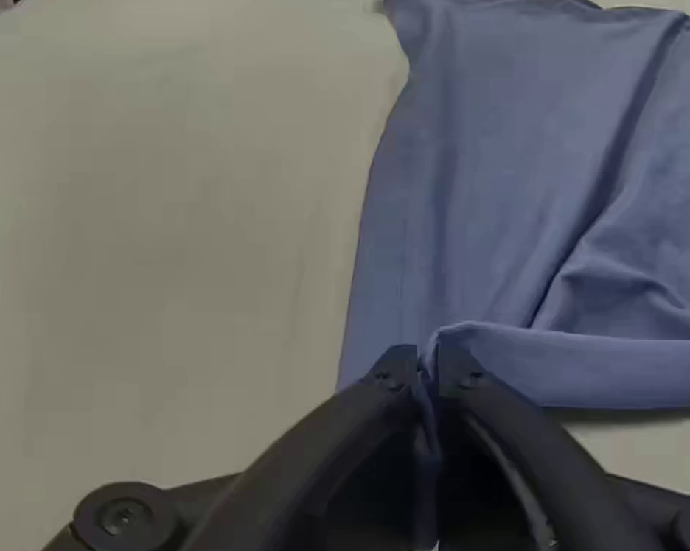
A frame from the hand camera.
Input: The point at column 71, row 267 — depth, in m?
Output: Looks like 0.195m.
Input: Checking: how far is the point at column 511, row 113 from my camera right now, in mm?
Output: Estimated at 240mm.
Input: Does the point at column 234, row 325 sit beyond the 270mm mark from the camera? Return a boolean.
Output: false
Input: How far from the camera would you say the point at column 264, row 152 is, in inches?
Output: About 9.1in.
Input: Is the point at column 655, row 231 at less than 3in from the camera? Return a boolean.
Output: false
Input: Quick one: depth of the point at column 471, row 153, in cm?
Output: The camera is 21.9cm from the point at column 471, row 153.
